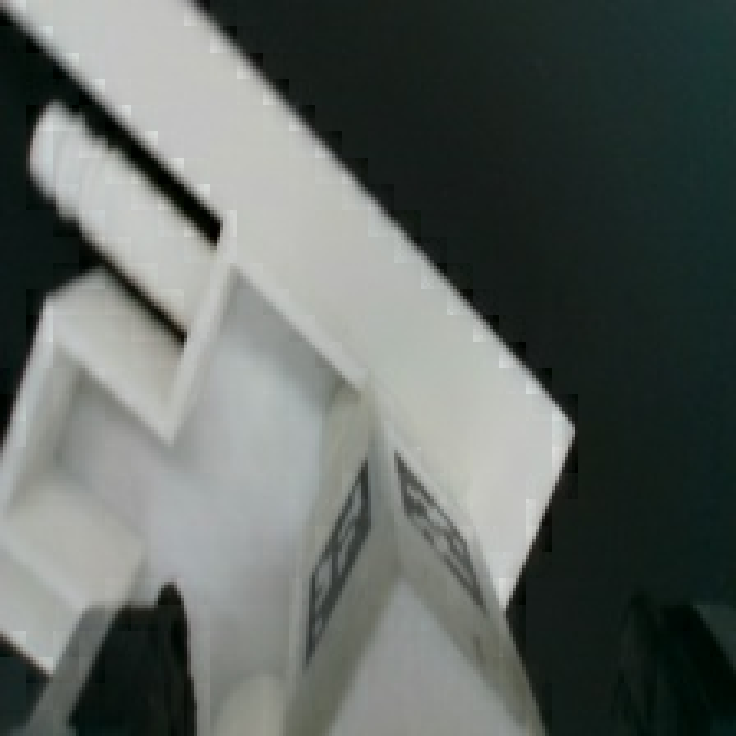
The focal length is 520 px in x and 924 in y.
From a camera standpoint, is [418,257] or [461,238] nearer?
[418,257]

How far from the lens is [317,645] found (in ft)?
0.306

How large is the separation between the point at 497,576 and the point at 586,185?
0.071 meters

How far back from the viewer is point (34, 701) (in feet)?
0.556

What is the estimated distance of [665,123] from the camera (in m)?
0.155

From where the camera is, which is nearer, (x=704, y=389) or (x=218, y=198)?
(x=218, y=198)

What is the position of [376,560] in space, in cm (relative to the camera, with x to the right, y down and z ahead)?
(0.0, 1.8, 8.3)

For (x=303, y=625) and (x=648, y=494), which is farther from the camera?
(x=648, y=494)

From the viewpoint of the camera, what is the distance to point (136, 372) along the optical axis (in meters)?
0.134

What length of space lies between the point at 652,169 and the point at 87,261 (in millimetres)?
168

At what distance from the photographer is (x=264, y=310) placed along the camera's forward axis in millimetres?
156

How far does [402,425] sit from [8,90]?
122mm

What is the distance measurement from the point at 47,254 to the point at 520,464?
13.8 cm

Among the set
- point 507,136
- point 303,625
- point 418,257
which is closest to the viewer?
point 303,625

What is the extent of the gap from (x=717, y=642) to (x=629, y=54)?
0.363 feet

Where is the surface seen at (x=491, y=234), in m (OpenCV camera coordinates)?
(0.036, -0.022, 0.157)

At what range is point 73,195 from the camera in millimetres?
136

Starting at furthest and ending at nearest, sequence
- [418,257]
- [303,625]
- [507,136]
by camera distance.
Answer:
[507,136] → [418,257] → [303,625]

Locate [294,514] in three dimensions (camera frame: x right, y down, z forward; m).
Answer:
(-0.025, 0.027, 0.165)

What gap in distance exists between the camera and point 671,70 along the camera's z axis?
0.153 metres

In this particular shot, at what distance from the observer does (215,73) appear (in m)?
0.121

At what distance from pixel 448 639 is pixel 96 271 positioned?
124mm

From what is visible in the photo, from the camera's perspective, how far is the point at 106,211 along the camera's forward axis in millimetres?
136
